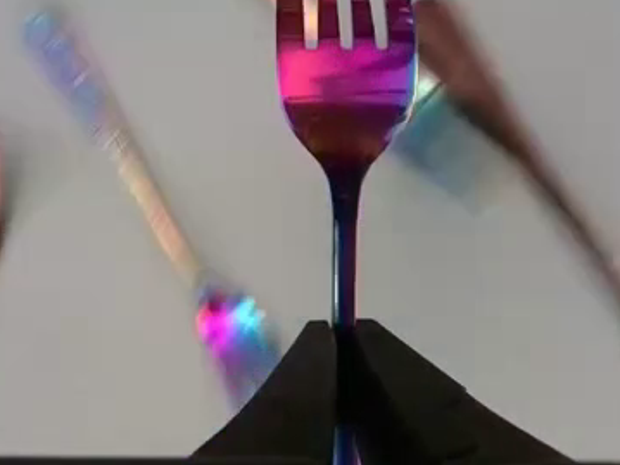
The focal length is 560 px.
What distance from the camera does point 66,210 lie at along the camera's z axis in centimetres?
21.3

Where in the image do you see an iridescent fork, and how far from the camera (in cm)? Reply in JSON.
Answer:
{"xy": [344, 49], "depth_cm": 9.4}

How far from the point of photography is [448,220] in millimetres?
201

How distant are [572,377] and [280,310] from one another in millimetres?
109

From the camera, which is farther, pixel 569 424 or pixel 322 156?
pixel 569 424

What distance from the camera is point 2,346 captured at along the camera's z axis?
0.730ft

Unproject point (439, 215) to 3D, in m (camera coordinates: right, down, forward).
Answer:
(0.046, -0.006, 0.201)

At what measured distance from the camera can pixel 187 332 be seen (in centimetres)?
21.5

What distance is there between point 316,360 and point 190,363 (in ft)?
0.475

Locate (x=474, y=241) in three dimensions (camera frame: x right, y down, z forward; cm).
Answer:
(5.8, 0.3, 20.2)

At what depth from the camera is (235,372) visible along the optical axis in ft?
0.706

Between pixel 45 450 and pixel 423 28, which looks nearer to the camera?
pixel 423 28

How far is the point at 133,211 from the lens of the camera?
0.211 metres

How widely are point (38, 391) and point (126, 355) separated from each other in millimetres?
43

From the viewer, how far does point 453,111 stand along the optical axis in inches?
7.66

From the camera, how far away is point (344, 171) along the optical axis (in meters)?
0.097

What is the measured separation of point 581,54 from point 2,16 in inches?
8.17
